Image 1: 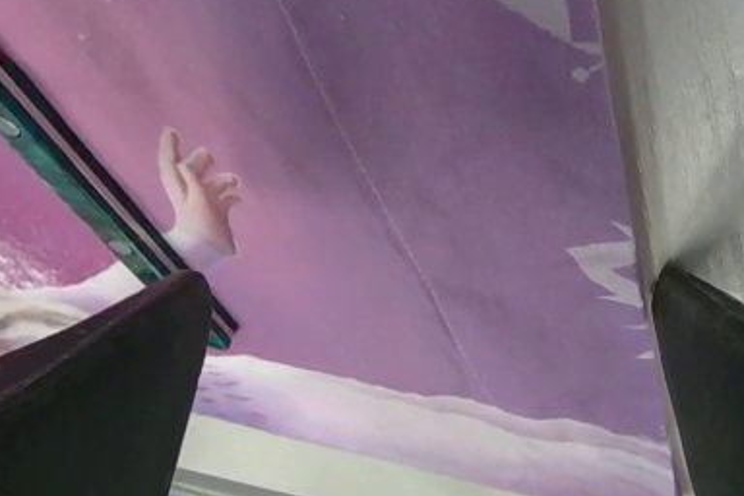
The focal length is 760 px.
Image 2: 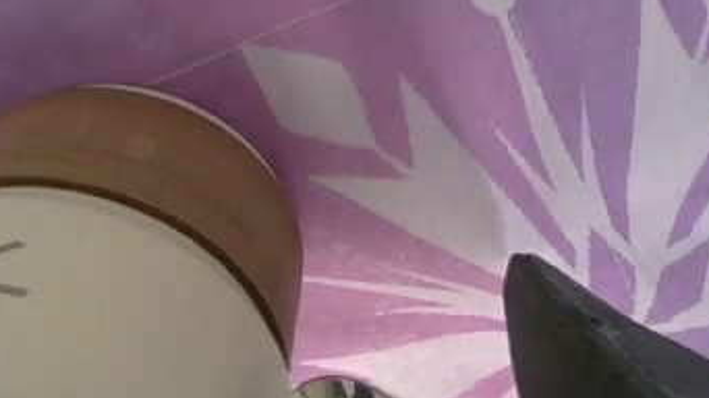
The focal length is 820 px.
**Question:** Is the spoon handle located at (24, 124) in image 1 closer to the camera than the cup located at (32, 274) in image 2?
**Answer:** no

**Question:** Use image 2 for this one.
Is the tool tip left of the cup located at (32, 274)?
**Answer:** no

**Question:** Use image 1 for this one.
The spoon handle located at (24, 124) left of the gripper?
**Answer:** yes

